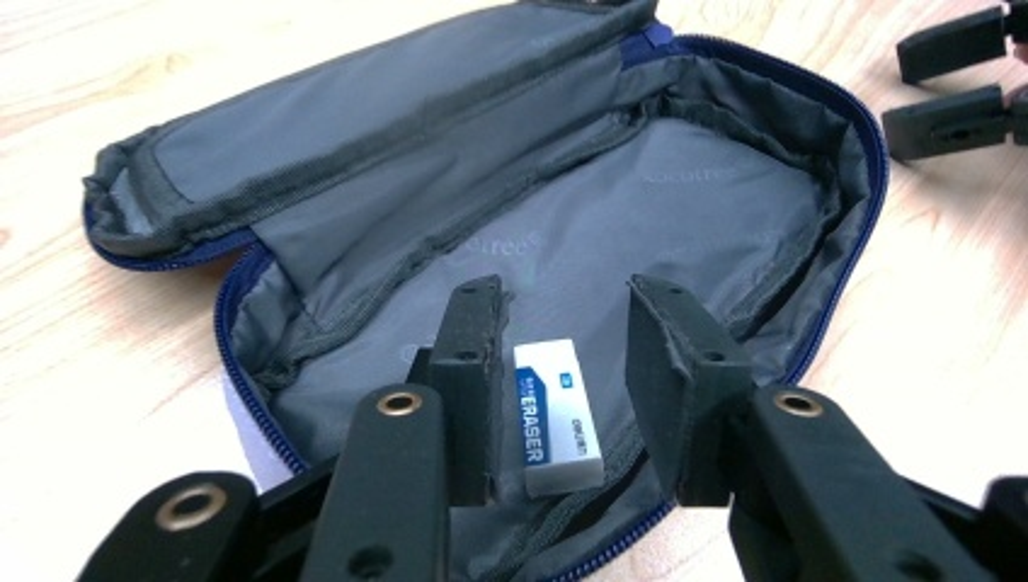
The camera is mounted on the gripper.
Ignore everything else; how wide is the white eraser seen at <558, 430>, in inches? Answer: Roughly 0.7 in.
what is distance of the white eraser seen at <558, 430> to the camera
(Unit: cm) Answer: Estimated at 12.9 cm.
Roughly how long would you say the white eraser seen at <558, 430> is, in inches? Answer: That's around 1.5 in.
